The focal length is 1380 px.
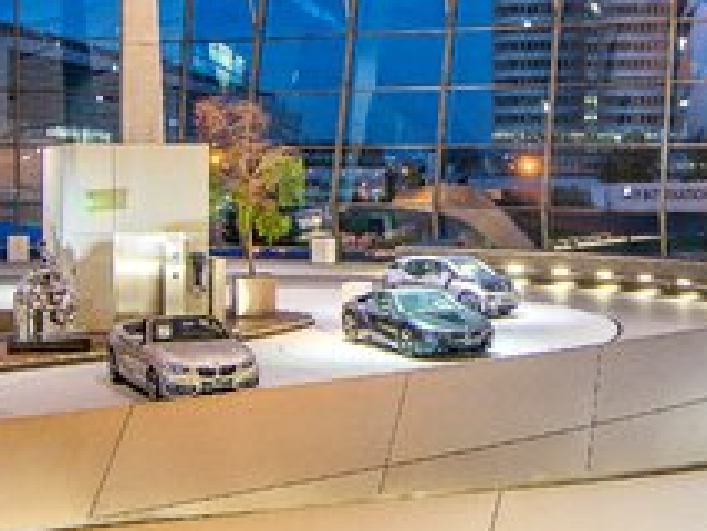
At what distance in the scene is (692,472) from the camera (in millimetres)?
7705

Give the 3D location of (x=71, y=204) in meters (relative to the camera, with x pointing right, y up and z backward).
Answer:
(-4.05, 0.92, -21.27)

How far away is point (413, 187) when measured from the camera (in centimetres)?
3253

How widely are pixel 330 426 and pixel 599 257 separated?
15614mm

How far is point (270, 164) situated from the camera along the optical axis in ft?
92.3

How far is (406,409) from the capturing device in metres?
11.9

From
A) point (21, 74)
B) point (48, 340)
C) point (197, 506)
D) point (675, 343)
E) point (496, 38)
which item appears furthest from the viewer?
point (21, 74)

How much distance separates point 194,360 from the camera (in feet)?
49.8

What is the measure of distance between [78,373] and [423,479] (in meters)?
6.52

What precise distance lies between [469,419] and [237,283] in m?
10.4

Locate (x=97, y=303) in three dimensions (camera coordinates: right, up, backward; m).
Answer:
(-3.64, -0.54, -21.10)

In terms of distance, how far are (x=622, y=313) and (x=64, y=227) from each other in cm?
853

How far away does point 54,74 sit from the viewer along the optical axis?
38.0 meters

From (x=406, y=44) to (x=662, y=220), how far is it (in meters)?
7.71

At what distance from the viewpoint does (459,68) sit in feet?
103

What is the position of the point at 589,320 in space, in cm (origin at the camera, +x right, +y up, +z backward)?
(359, -85, -2084)

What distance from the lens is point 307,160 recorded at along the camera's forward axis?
3464 centimetres

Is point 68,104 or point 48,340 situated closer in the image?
point 48,340

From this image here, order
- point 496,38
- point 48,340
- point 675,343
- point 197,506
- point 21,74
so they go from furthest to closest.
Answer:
point 21,74 → point 496,38 → point 48,340 → point 675,343 → point 197,506

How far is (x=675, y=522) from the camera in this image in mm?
7593

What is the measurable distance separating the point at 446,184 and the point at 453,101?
191 centimetres

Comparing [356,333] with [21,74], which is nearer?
[356,333]
